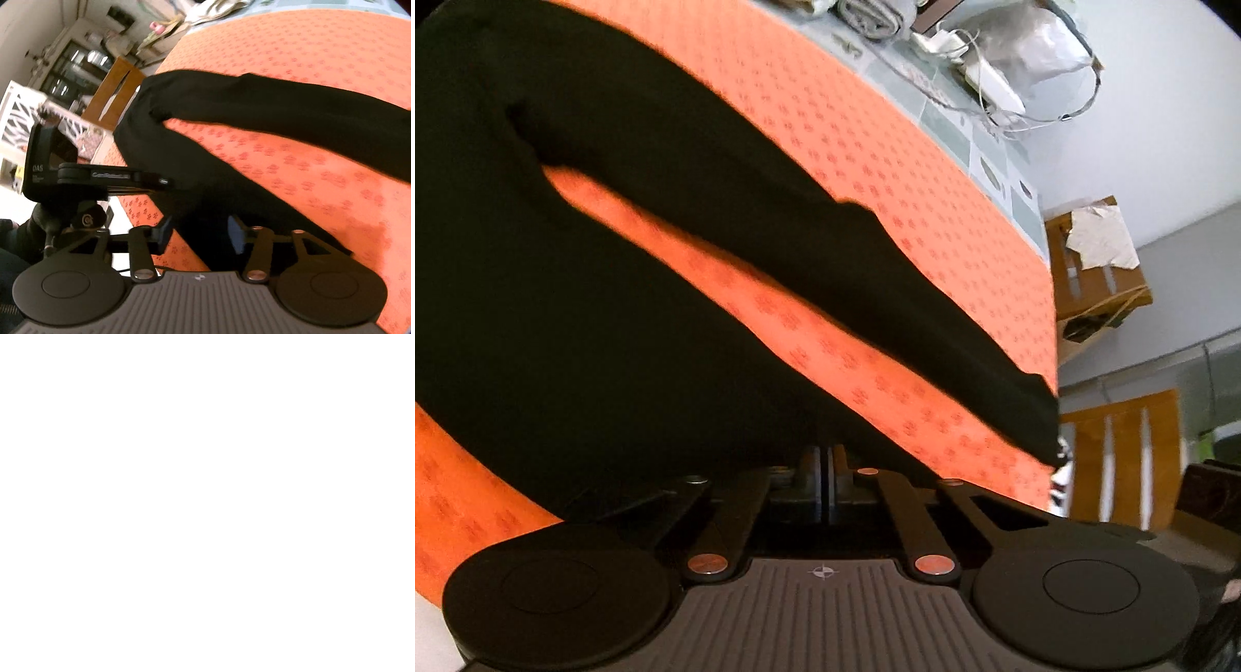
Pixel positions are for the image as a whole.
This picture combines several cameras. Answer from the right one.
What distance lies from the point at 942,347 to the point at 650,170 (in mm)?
224

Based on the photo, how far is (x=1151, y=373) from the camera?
2.794ft

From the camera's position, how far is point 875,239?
0.26 metres

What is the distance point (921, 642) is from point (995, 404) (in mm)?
291

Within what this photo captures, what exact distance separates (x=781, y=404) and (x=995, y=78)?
2.515ft

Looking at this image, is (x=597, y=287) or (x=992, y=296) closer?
(x=597, y=287)

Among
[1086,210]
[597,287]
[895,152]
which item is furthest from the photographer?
[1086,210]

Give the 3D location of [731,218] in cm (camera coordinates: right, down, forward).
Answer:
(-5.1, -8.1, 20.5)

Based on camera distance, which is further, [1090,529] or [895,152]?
[895,152]

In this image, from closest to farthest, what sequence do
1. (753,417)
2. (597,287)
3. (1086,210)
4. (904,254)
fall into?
(597,287), (753,417), (904,254), (1086,210)

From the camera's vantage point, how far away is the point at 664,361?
167 mm

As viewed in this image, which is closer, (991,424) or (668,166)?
(668,166)

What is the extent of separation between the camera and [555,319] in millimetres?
141

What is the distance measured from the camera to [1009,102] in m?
0.58

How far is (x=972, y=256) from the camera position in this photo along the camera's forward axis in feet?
1.22

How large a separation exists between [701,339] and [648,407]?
41 mm

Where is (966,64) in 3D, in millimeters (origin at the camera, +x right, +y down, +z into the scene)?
(286, -589, 564)

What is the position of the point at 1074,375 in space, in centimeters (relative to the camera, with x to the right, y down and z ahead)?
(83.6, 5.0, 109.2)

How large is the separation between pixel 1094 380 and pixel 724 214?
1239 mm

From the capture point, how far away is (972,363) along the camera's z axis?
0.29 meters

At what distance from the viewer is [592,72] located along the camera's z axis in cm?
17.2

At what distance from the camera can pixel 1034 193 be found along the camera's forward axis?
0.62m

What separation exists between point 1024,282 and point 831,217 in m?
0.31
